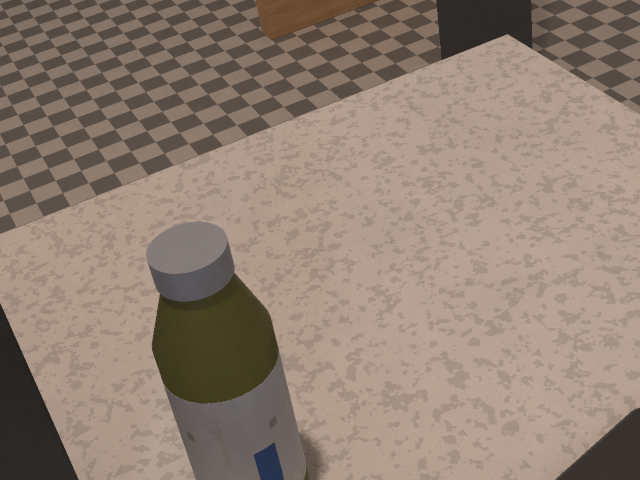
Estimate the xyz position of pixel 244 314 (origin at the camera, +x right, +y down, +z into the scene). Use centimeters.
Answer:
(-2.8, 2.8, 39.5)

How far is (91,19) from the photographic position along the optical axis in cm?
268.4

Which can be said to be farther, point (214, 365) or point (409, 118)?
point (409, 118)

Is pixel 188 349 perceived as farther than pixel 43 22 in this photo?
No

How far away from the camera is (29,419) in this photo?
0.376 m

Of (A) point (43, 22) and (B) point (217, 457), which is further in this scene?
(A) point (43, 22)

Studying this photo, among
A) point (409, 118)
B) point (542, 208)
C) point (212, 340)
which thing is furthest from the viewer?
point (409, 118)

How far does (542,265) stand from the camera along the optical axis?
56.3 centimetres

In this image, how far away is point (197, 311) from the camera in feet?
1.265

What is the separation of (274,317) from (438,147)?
0.173 meters

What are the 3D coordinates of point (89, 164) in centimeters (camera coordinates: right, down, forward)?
(-46.1, -15.1, 213.6)

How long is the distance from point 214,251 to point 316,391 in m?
0.155

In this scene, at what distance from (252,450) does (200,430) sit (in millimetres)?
23

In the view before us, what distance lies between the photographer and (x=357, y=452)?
1.579 feet

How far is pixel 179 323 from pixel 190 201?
278 millimetres

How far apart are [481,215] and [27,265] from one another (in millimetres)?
268

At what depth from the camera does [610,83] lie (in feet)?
6.826

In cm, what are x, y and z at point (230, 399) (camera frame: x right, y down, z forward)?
(-3.4, 6.0, 40.1)

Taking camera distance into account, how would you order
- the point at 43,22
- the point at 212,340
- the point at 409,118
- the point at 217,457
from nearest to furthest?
the point at 212,340
the point at 217,457
the point at 409,118
the point at 43,22

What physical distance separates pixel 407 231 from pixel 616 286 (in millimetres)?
122

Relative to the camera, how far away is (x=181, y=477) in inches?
19.10

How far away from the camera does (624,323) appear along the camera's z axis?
1.705 ft

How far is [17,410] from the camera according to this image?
369mm
